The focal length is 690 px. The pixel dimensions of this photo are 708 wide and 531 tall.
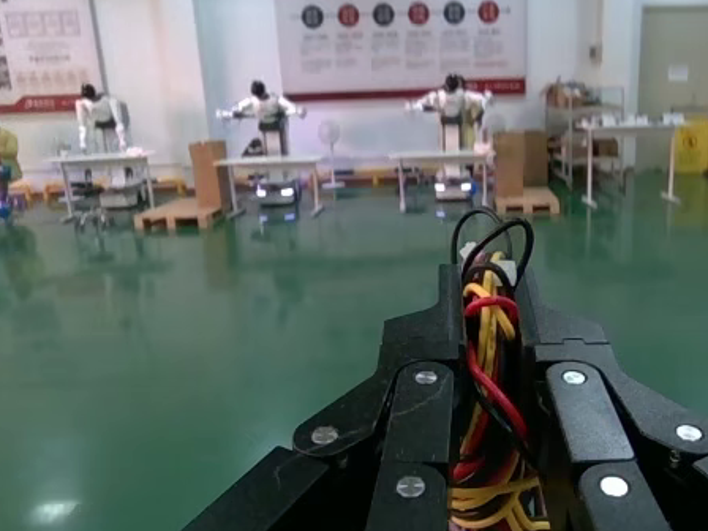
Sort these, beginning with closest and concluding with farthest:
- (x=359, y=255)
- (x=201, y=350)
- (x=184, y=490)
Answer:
(x=184, y=490) < (x=201, y=350) < (x=359, y=255)

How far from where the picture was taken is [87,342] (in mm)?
4197

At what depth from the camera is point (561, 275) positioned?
205.40 inches

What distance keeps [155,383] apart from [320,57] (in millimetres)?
5477

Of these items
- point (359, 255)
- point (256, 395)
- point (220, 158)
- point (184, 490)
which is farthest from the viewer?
point (220, 158)

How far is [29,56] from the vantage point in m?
7.995

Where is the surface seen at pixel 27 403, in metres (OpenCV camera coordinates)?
(-1.544, 0.665, 3.480)

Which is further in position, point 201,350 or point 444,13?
point 444,13

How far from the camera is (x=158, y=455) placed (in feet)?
9.630

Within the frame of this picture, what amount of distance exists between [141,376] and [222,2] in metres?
5.511

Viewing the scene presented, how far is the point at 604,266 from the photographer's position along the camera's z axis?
5394 millimetres

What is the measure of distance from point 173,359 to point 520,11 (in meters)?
6.241

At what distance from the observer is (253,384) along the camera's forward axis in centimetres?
355.7

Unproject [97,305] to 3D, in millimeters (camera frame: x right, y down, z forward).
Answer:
(-1687, 273, 4816)

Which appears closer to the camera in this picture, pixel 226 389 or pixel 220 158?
pixel 226 389

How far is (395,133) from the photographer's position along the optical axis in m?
8.389

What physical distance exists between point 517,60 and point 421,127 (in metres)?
1.431

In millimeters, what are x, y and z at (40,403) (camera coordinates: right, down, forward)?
(-1483, 665, 3472)

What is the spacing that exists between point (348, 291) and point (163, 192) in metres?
4.000

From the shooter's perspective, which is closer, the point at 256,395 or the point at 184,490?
the point at 184,490

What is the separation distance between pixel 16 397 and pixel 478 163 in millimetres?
5645

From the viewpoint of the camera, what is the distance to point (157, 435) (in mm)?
3111

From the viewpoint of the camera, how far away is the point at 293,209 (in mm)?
7662
